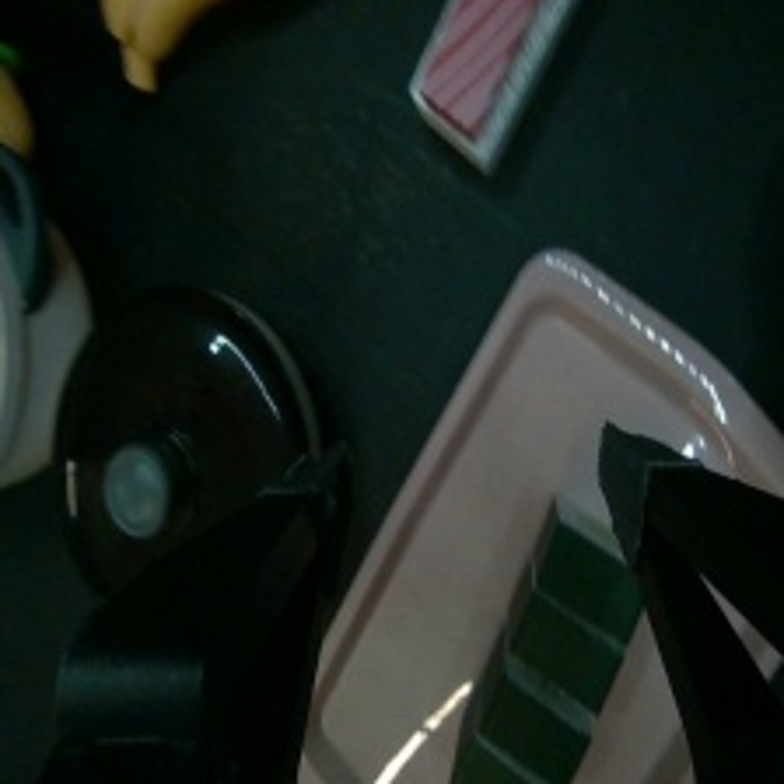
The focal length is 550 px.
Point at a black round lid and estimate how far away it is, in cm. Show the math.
Position in the image: (159, 425)
Opposite edges: (64, 482), (279, 343)
Span in pixels = √((279 - 64)² + (482 - 343)²) = 256 px
Physical span ≈ 9.9 cm
Depth = focal length · physical span / span in pixels = 550 · 9.9 / 256 = 21.3 cm
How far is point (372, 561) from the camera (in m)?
0.233
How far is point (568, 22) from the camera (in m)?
0.207
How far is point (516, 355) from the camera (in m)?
0.223
